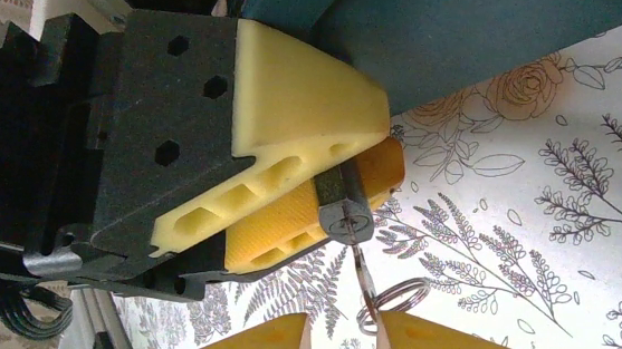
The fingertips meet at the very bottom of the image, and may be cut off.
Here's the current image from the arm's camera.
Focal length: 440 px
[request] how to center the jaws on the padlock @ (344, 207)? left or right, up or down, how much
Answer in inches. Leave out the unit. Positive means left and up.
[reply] [0.0, 0.8]
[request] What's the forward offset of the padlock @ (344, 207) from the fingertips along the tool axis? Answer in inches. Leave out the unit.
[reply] 0.7
